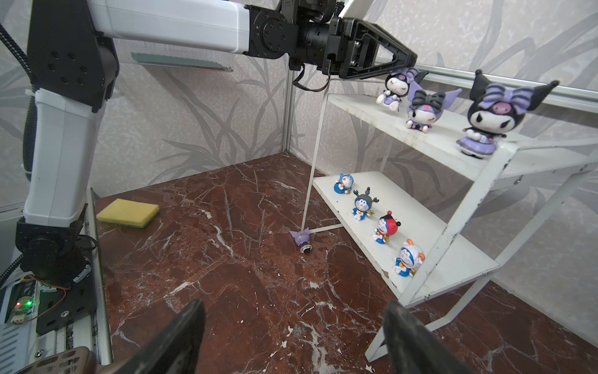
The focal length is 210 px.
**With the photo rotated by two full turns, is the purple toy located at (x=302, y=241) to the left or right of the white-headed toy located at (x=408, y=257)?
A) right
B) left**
B) left

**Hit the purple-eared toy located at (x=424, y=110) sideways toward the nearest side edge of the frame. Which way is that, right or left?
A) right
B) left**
A) right

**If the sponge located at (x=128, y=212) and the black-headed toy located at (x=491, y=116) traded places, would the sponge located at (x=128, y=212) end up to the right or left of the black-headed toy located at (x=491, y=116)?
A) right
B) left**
A) right

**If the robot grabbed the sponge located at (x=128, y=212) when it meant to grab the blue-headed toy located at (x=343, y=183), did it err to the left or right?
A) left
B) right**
A) left

